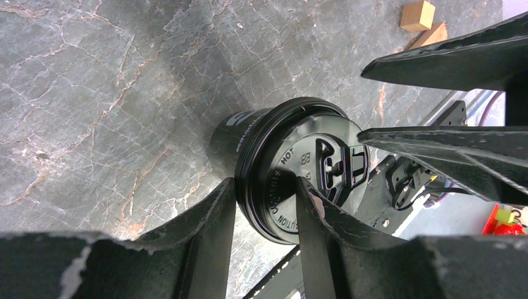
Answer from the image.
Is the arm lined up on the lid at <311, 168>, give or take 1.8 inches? Yes.
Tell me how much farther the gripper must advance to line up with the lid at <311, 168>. It's 0.4 inches.
